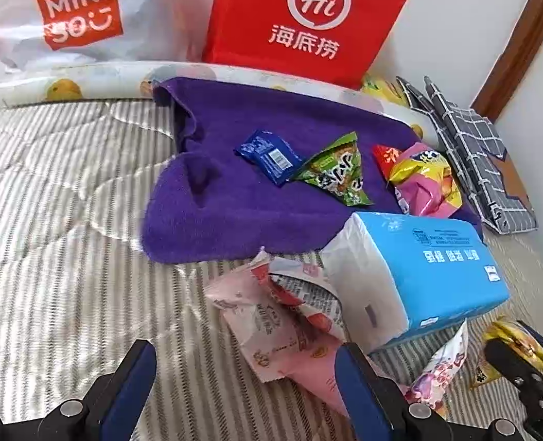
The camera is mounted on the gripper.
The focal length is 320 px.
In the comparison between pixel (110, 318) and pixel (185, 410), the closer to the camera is pixel (185, 410).
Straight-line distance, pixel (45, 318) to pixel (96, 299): 4 centimetres.
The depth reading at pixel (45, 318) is 15 centimetres.
